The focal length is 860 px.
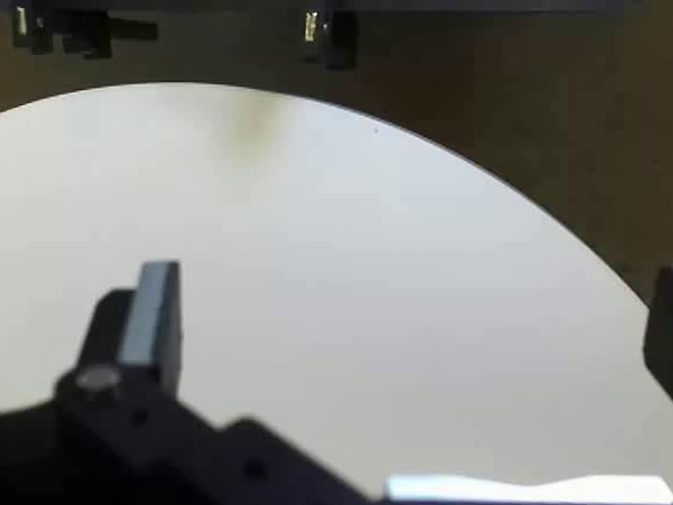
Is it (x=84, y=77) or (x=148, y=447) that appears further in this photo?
(x=84, y=77)

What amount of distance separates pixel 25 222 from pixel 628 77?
0.898 m

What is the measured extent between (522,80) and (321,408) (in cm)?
75.0

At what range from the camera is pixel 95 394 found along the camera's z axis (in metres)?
0.110

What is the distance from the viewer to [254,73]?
1316 millimetres

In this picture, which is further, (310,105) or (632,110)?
(632,110)

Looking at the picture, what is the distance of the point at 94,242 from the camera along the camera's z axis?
0.677m

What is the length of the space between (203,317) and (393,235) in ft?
0.540

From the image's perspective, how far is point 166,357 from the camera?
130 millimetres

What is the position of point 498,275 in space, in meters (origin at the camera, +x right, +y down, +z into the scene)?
(0.115, 0.016, 0.636)

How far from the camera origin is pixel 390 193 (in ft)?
2.073

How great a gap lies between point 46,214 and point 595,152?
856 mm

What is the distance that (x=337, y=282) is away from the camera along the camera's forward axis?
0.655 m

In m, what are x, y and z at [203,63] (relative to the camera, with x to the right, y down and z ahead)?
(-0.210, -0.298, 1.325)

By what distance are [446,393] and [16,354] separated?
35.5cm

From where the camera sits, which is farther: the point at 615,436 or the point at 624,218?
the point at 624,218

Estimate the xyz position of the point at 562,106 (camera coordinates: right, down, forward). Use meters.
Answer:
(0.324, -0.212, 1.266)

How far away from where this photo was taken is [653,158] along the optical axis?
1259 mm

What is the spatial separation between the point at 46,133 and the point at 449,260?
32.9cm

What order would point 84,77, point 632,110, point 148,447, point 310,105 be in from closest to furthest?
point 148,447
point 310,105
point 632,110
point 84,77

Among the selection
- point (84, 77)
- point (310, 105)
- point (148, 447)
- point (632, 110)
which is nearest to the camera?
point (148, 447)

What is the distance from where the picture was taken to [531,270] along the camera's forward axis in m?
0.631

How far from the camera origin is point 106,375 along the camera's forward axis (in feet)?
0.368
